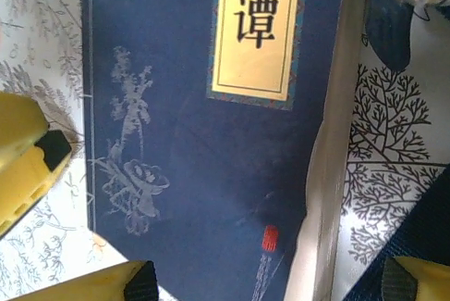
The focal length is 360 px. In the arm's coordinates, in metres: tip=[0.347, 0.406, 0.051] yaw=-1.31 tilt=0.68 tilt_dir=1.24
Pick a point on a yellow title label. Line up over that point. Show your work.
Yellow title label: pixel (254, 7)
Going straight down, the gripper lands at: (294, 257)
Offset right in the image: about -0.014 m
Offset up in the image: about 0.074 m
Image right, in the arm's axes = (cos(yaw), sin(yaw)) = (cos(-1.31), sin(-1.31)) = (0.258, -0.966)
Image up, in the arm's axes = (-sin(yaw), cos(yaw)) = (0.966, 0.258)
Move = offset right * image right + offset up * image up = -0.014 * (0.258, -0.966) + 0.074 * (0.966, 0.258) = (0.068, 0.033) m
Target = tip + move = (0.347, 0.406) + (0.068, 0.033) = (0.415, 0.439) m
Length of the move = sqrt(0.068^2 + 0.033^2) = 0.076 m
Lined up to begin with (within 0.02 m)? 0.076 >= 0.02, so no
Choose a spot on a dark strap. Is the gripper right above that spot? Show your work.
Dark strap: pixel (447, 221)
Going straight down, the gripper lands at: (294, 257)
Offset right in the image: about 0.037 m
Offset up in the image: about 0.012 m
Image right, in the arm's axes = (cos(yaw), sin(yaw)) = (cos(-1.31), sin(-1.31)) = (0.258, -0.966)
Image up, in the arm's axes = (-sin(yaw), cos(yaw)) = (0.966, 0.258)
Move = offset right * image right + offset up * image up = 0.037 * (0.258, -0.966) + 0.012 * (0.966, 0.258) = (0.021, -0.033) m
Target = tip + move = (0.347, 0.406) + (0.021, -0.033) = (0.368, 0.373) m
Length of the move = sqrt(0.021^2 + (-0.033)^2) = 0.039 m
Lined up (within 0.02 m)? 0.039 >= 0.02, so no
